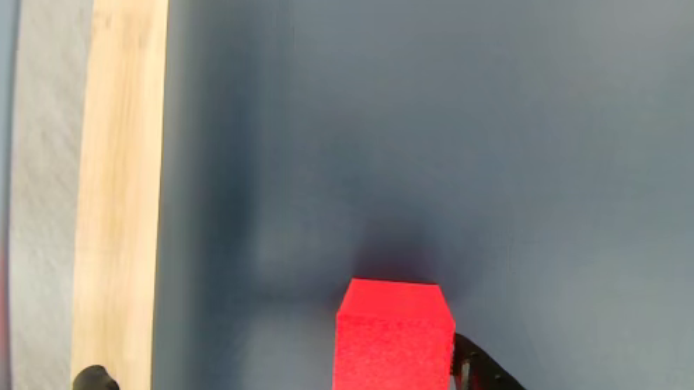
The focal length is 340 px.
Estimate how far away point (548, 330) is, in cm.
13.9
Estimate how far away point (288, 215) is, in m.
0.137
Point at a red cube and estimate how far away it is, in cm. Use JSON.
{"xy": [396, 326], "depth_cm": 10.0}
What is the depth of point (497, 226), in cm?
13.6
